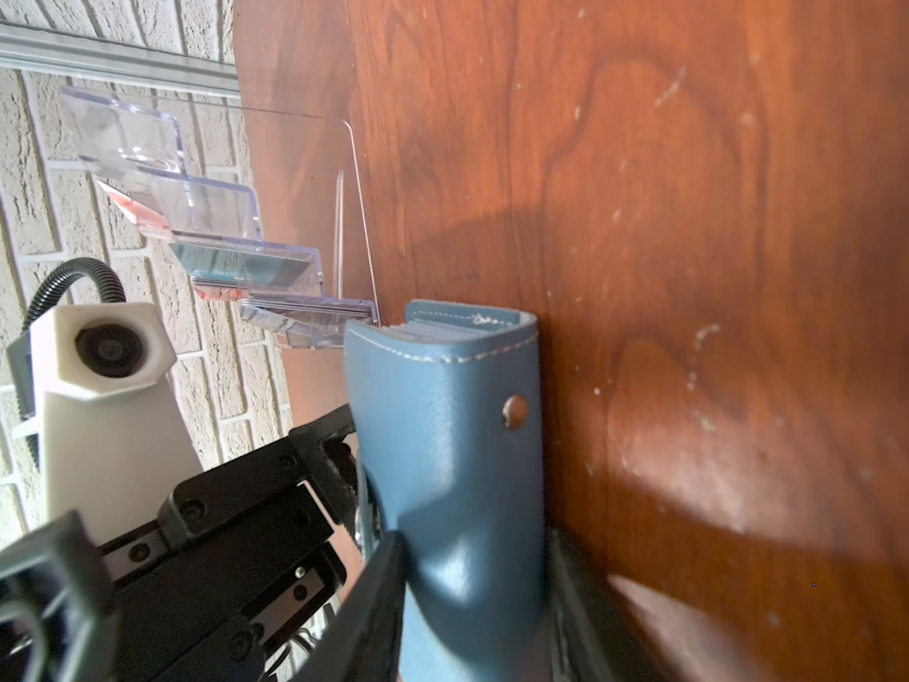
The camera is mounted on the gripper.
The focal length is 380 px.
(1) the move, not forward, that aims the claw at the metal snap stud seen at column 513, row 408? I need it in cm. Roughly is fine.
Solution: right: 1 centimeter, then up: 4 centimeters
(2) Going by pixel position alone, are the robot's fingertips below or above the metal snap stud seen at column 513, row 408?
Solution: below
